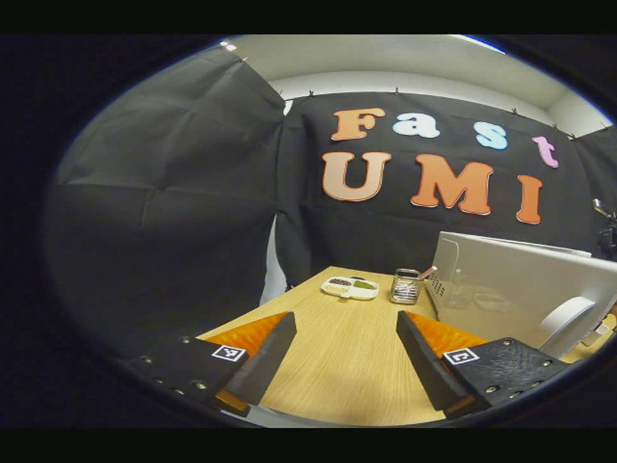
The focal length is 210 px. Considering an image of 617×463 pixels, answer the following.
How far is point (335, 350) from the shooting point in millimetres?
293

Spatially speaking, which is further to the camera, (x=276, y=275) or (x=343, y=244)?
(x=276, y=275)

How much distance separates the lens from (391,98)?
35.31 inches

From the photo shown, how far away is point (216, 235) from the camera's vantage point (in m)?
0.831

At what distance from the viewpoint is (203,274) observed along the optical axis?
0.780 meters

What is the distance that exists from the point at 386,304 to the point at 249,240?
744 millimetres

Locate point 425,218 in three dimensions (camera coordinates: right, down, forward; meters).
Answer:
(0.518, -0.067, 0.806)

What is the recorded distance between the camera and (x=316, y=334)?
0.343 metres

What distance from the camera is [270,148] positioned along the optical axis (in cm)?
110.5

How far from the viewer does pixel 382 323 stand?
15.48 inches

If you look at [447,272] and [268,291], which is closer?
[447,272]

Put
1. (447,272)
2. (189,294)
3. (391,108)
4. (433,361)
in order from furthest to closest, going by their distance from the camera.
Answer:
1. (391,108)
2. (189,294)
3. (447,272)
4. (433,361)

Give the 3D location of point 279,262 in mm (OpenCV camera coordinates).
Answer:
(-168, 193, 1143)

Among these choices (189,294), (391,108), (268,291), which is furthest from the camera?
(268,291)

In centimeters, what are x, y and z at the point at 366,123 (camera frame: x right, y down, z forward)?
(28.8, -66.6, 94.0)

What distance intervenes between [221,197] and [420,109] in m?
1.135

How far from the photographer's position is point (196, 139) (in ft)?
2.247

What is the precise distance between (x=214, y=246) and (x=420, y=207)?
926mm

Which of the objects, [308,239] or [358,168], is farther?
[308,239]

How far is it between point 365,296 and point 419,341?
46.9 cm

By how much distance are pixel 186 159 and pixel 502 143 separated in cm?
150.3

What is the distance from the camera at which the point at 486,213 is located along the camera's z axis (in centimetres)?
67.0

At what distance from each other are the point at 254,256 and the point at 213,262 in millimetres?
262
